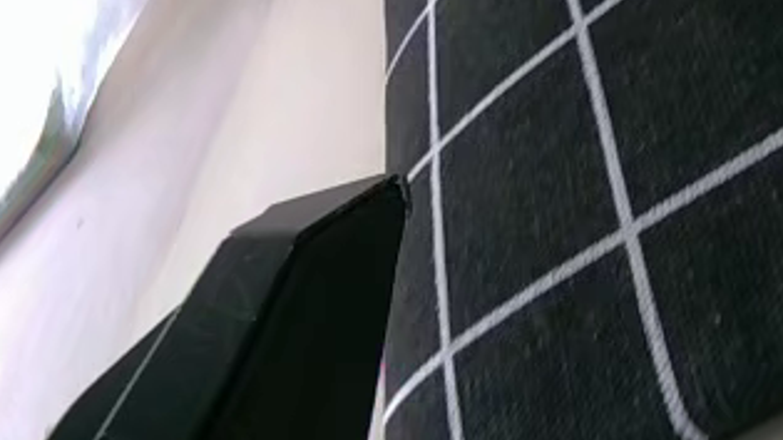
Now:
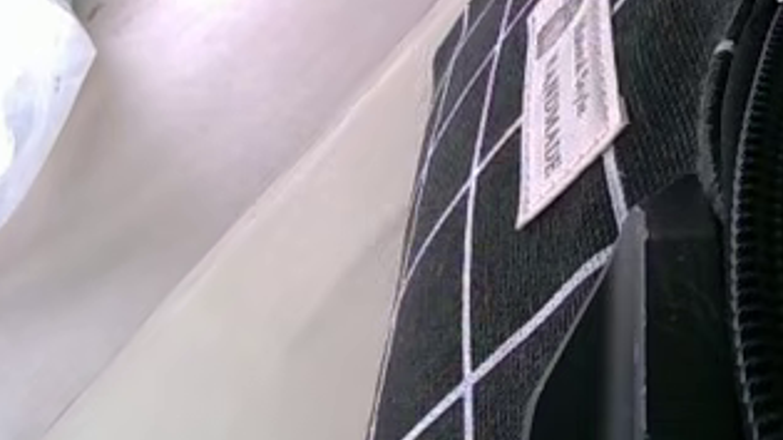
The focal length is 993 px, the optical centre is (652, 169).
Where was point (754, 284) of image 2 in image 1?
on the gripper
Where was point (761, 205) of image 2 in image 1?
on the gripper
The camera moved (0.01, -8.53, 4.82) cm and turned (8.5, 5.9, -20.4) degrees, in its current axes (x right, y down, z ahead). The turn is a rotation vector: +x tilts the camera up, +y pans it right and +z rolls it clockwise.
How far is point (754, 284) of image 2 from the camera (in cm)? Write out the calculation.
Same point in image 1: it moves with the camera, so can't triangulate
Depth: about 6.8 cm
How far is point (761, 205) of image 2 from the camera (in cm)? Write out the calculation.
Same point in image 1: it moves with the camera, so can't triangulate
Depth: about 7.3 cm
